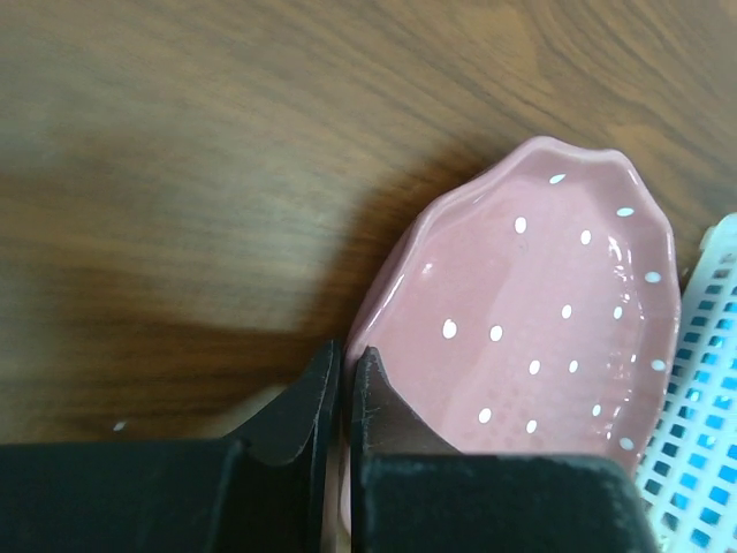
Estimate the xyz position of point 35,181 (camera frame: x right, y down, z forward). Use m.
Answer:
(-0.080, -0.023, 0.104)

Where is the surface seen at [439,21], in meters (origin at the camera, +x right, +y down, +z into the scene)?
(0.022, -0.090, 0.154)

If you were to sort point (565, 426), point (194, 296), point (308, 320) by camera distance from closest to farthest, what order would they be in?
1. point (194, 296)
2. point (308, 320)
3. point (565, 426)

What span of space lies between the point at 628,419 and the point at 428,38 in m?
0.212

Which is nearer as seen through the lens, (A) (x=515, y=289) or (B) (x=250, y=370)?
(B) (x=250, y=370)

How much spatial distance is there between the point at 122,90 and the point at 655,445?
0.274 metres

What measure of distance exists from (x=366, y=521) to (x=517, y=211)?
16.4cm

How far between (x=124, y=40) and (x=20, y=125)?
0.103ft

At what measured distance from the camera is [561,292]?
202mm

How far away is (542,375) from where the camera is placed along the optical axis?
0.205m

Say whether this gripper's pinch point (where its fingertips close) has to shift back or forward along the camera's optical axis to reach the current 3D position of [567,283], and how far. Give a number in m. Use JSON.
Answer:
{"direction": "forward", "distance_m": 0.055}

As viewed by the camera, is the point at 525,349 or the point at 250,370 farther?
the point at 525,349

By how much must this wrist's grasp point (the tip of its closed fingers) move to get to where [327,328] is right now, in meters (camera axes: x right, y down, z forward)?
(-0.008, -0.008, 0.004)

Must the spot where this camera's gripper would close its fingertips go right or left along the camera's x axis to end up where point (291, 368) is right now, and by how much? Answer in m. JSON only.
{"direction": "left", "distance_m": 0.019}

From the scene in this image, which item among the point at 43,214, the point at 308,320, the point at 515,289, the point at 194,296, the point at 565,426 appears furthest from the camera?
the point at 565,426

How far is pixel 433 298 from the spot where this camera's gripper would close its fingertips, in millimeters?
37

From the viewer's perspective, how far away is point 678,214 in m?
0.260

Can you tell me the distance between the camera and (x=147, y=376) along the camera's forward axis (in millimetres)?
125

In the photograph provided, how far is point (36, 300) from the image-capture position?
108 mm

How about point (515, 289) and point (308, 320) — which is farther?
point (515, 289)

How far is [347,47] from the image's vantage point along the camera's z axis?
0.138 meters

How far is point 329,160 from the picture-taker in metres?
0.142

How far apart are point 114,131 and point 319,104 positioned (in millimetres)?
57

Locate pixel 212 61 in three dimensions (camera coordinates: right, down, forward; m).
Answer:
(-0.044, -0.059, 0.120)

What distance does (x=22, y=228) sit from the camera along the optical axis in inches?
4.12

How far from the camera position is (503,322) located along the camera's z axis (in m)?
0.185

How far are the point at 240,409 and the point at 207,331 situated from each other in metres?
0.028
